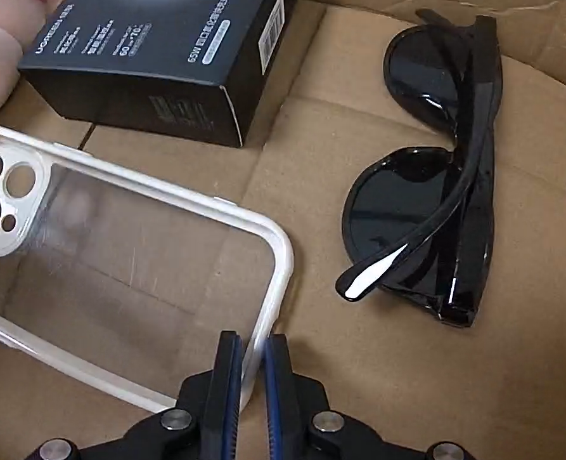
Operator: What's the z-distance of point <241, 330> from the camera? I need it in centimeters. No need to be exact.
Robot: 13 centimeters
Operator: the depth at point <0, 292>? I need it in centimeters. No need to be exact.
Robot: 14 centimeters
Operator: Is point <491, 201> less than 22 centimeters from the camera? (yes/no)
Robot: Yes
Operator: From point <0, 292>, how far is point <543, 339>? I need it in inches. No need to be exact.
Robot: 9 inches
